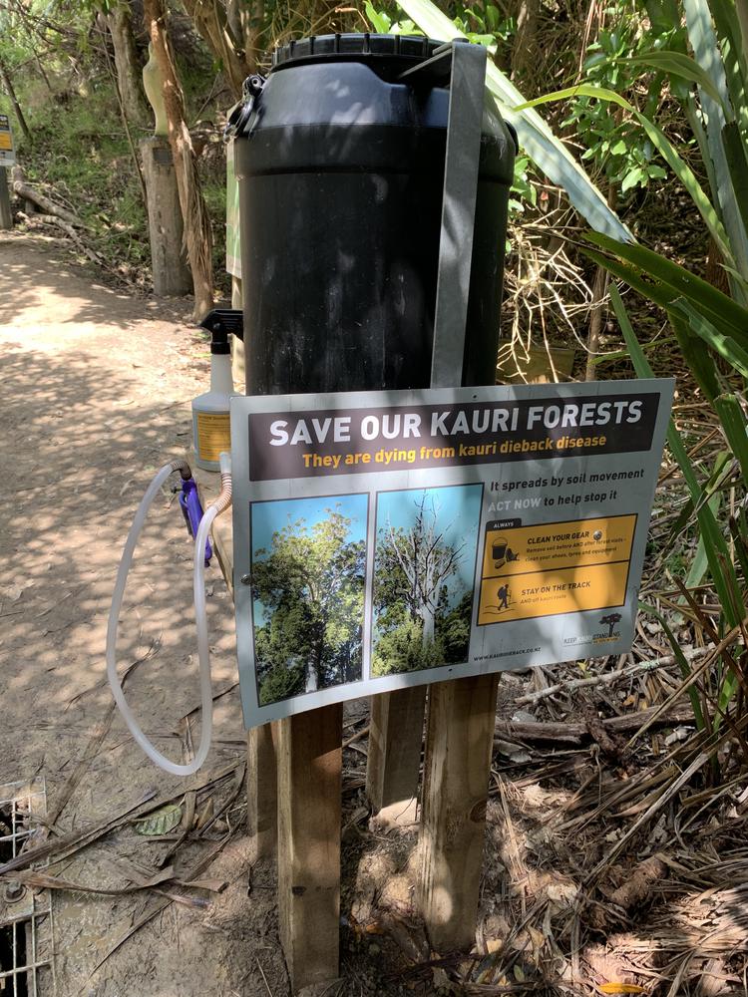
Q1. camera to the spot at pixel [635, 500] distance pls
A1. About 1.71 m.

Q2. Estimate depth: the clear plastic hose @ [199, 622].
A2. About 1.63 m.

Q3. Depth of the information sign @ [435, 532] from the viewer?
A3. About 1.60 m.

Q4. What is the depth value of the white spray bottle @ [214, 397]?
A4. About 1.97 m.

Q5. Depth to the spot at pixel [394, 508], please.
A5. About 1.56 m.

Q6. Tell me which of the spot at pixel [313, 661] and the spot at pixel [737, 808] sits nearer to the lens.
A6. The spot at pixel [313, 661].

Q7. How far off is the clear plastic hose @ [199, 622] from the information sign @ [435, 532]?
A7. About 0.39 m.

